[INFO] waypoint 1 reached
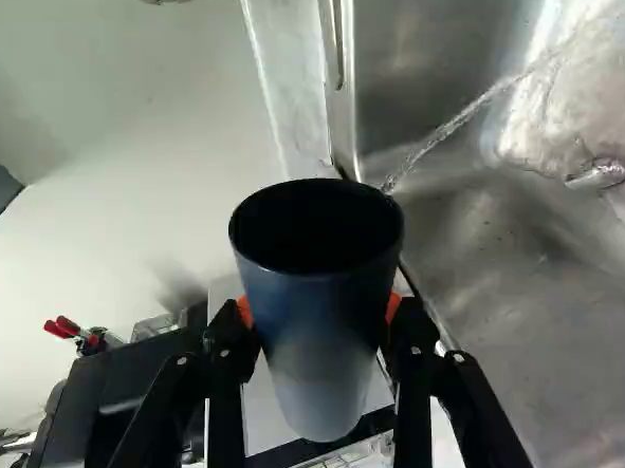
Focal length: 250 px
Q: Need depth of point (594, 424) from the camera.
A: 15.5 cm
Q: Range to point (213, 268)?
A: 65.1 cm
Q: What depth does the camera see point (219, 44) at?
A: 36.9 cm
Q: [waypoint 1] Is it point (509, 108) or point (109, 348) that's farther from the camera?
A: point (109, 348)
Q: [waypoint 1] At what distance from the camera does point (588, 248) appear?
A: 24.2 cm
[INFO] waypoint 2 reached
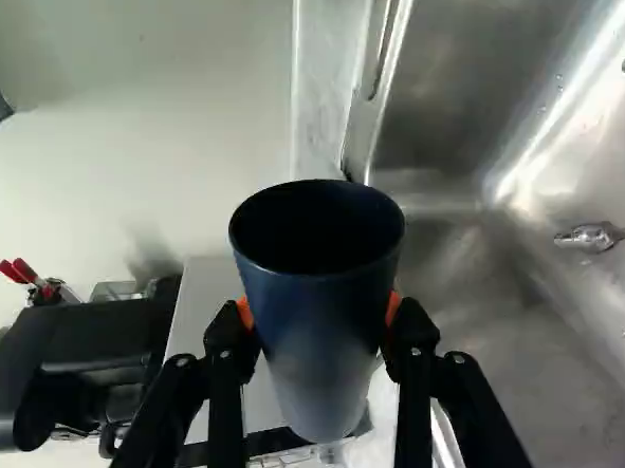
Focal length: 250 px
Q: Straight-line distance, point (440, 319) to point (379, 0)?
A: 34.4 cm
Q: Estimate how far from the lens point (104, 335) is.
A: 45.5 cm
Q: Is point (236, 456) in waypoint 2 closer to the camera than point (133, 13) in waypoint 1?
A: yes
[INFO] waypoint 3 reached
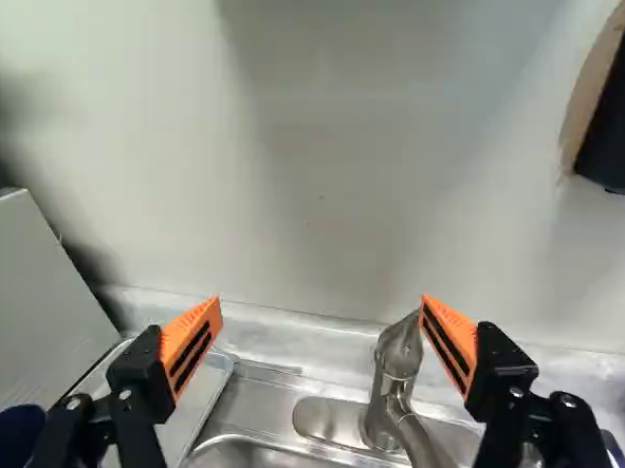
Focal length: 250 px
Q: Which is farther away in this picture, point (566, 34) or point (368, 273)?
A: point (368, 273)
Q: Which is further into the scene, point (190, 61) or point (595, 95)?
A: point (190, 61)
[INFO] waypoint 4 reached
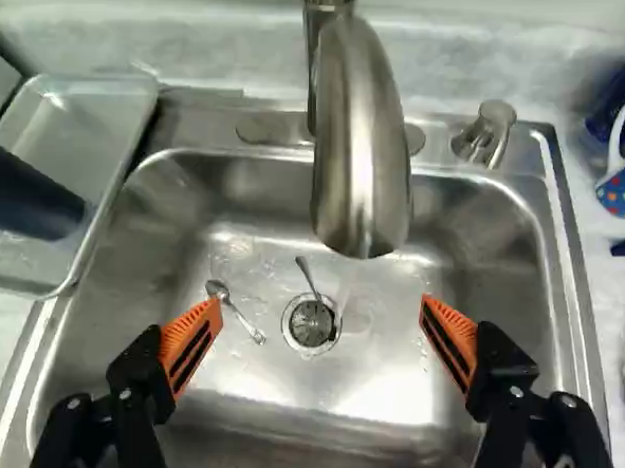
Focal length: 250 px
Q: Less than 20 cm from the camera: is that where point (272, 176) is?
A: no
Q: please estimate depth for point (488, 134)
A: 29.6 cm
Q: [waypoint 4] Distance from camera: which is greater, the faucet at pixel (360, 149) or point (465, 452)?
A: point (465, 452)
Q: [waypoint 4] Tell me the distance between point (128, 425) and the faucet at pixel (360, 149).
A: 14.0 cm
